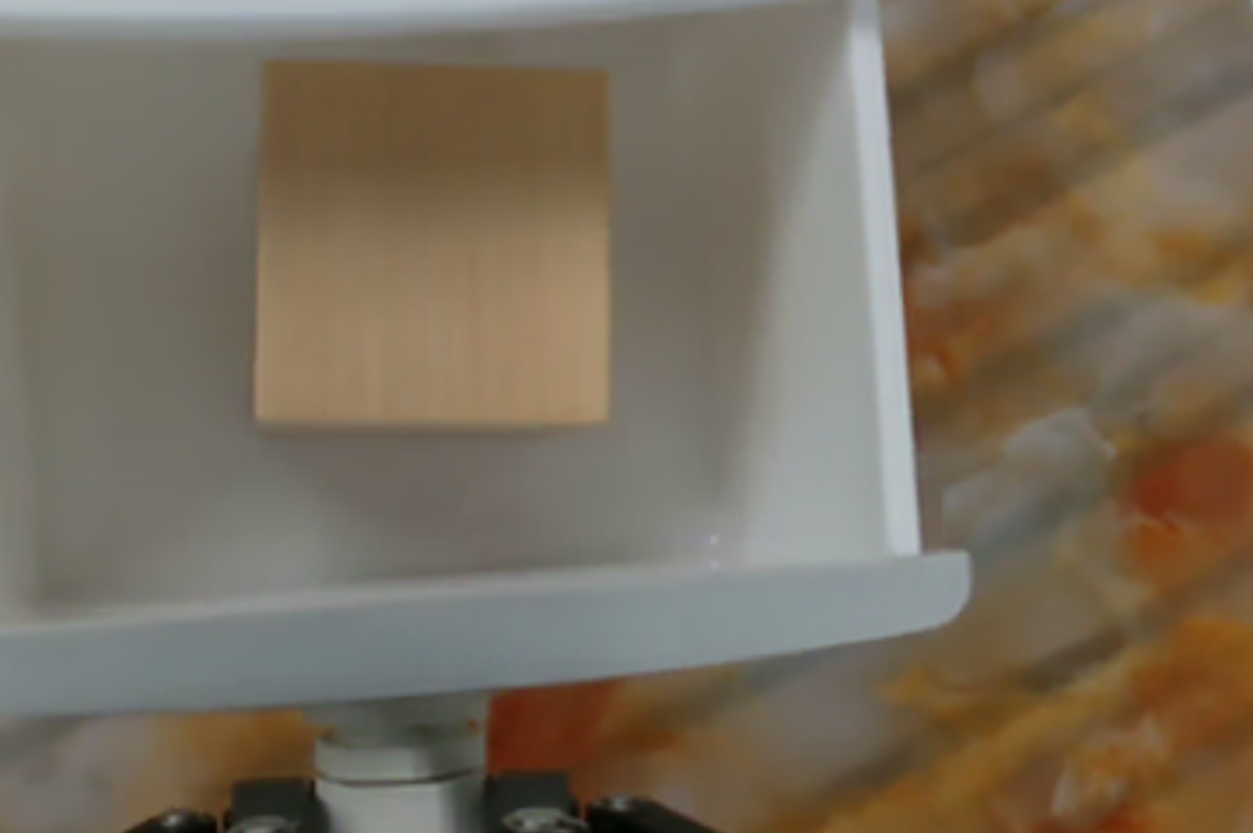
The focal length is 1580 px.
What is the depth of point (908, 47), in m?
0.44
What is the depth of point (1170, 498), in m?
0.44
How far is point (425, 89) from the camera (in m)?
0.27
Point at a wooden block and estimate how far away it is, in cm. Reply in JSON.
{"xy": [428, 243], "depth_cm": 26.7}
